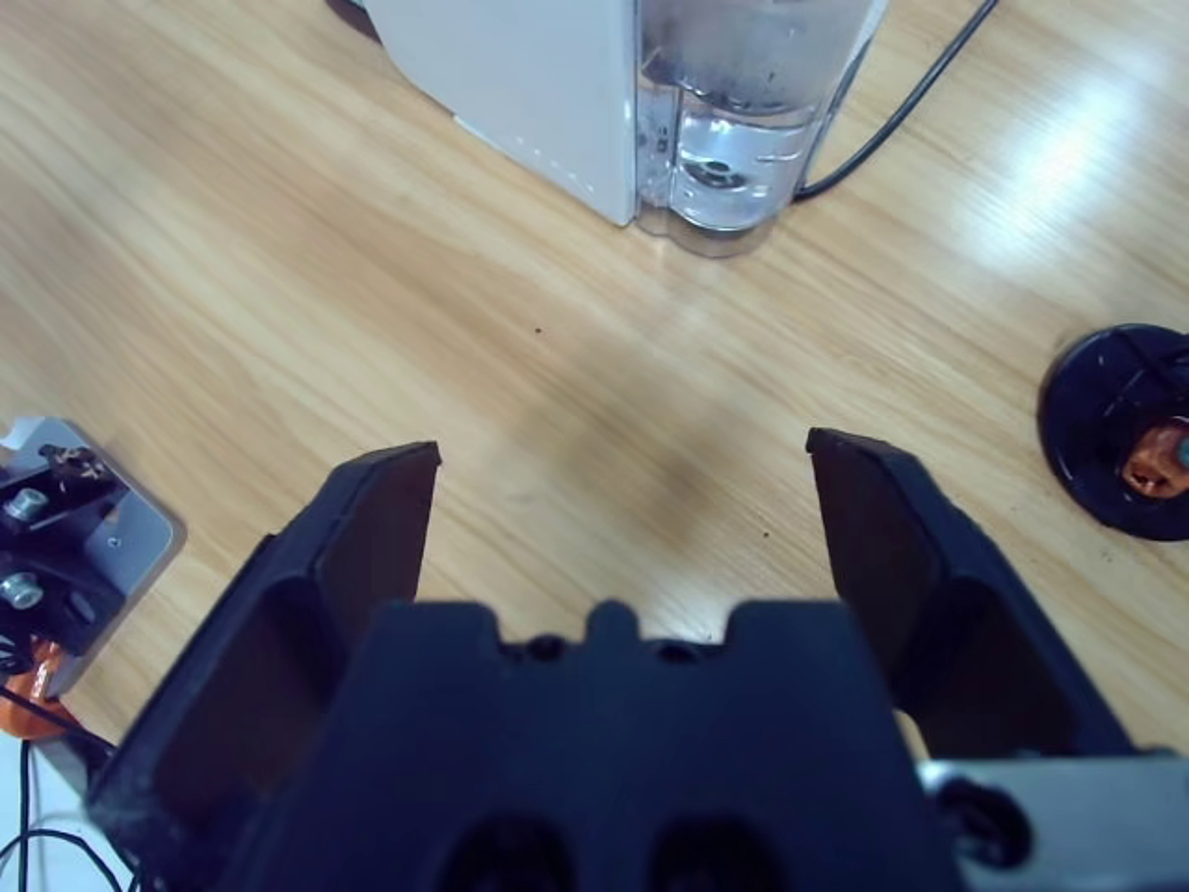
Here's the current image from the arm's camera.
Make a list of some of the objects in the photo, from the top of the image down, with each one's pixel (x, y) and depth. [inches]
1. white coffee machine: [697, 123]; 8.7 in
2. round black base: [1085, 433]; 10.5 in
3. metal mounting plate: [140, 537]; 11.0 in

